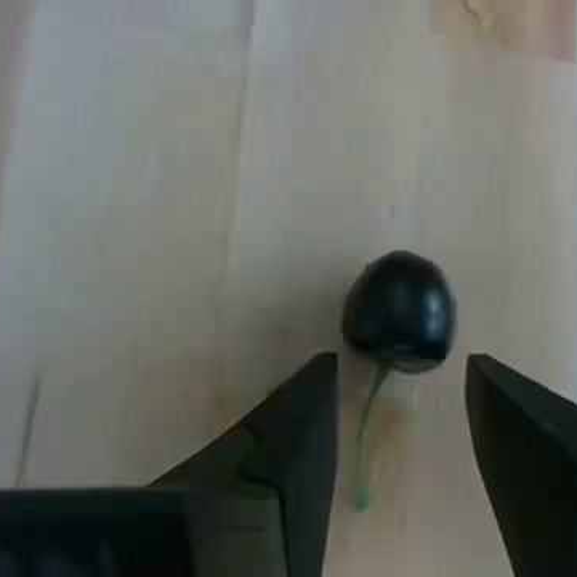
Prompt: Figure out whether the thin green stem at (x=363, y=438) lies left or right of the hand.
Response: left

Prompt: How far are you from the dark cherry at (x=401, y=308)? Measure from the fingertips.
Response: approx. 0.6 inches

